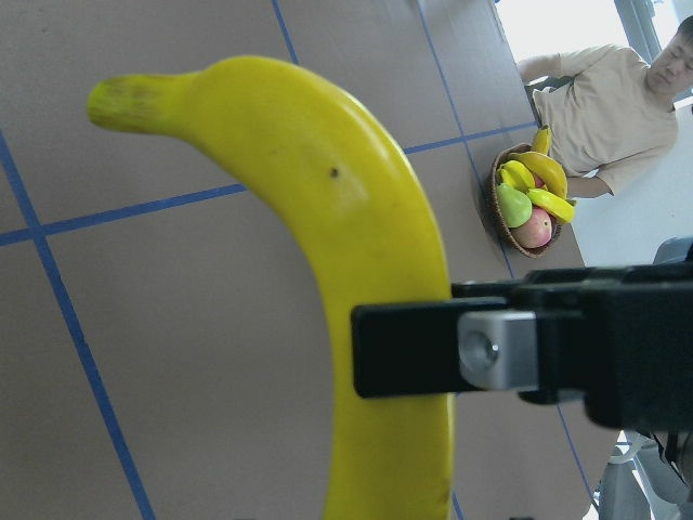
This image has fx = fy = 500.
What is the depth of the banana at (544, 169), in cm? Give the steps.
True size ≈ 12.1 cm
Edges: (523, 152), (567, 187)
Apparent size = √((567 − 523)² + (187 − 152)²) = 56 px
Depth = focal length × true size ÷ apparent size = 500 × 12.1 ÷ 56 = 108.0 cm
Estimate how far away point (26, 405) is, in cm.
40.1
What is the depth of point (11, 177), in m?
0.428
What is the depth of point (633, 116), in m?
1.848
